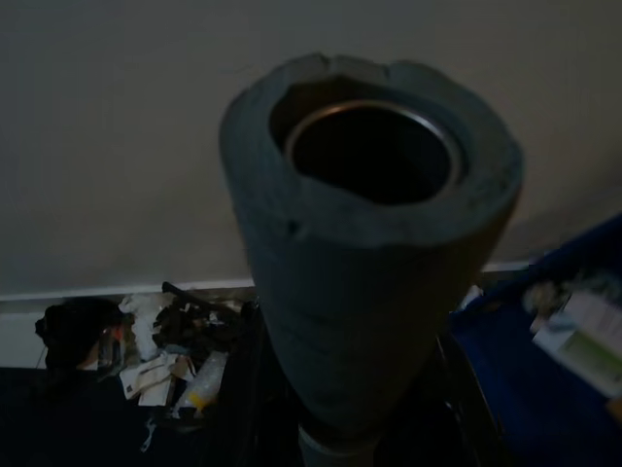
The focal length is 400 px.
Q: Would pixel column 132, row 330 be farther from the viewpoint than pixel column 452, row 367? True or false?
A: True
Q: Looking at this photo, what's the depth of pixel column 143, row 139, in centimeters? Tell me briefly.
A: 41.8 cm, roughly.
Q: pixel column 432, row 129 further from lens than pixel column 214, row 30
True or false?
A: False
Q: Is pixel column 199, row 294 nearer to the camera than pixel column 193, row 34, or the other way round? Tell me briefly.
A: Should be pixel column 193, row 34.
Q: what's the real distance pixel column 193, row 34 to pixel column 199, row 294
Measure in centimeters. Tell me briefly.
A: About 56.9 cm.
